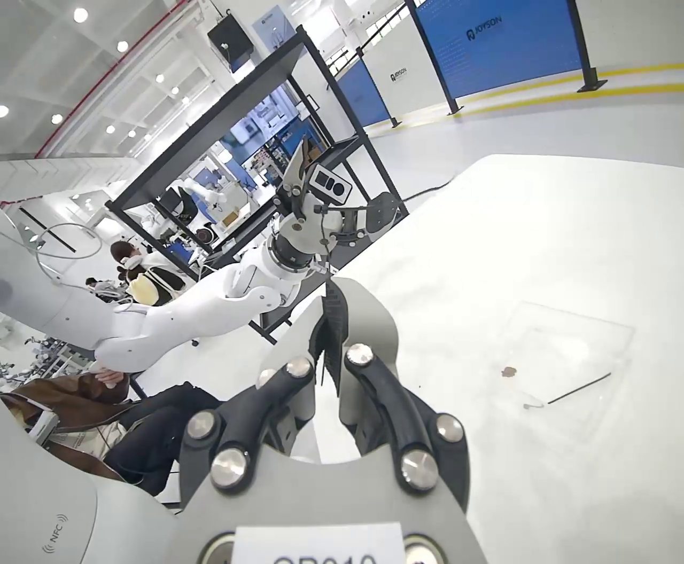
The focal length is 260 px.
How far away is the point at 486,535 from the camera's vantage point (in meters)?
0.186

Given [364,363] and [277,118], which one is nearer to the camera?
[364,363]

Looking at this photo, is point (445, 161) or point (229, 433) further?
point (445, 161)

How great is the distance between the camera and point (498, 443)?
226 mm

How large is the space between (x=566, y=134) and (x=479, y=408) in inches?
75.95

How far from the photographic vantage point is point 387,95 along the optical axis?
3.444 metres

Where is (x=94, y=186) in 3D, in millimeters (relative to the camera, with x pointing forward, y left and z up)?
(4047, 3974, 1417)

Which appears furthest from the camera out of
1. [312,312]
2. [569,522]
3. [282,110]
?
[282,110]

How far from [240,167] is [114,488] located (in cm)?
409.1

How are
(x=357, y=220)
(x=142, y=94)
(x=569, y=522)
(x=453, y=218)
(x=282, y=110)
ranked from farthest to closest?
(x=142, y=94)
(x=282, y=110)
(x=453, y=218)
(x=357, y=220)
(x=569, y=522)

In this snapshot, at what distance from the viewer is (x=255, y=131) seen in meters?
3.599

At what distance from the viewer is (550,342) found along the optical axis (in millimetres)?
255

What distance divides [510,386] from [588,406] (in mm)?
64

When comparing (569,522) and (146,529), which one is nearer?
(569,522)

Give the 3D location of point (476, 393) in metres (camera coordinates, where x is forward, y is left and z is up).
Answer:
(0.266, -0.150, -0.130)

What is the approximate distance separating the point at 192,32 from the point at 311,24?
182.3cm

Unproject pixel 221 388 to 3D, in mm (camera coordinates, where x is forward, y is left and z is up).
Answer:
(1599, 713, -732)

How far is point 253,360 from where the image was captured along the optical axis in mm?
1610

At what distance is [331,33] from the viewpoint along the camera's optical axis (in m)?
3.945

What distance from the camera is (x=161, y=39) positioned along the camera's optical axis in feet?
10.366

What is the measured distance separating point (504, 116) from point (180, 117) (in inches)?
192.05

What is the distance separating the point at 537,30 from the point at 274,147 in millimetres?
3076

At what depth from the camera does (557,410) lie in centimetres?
21.4
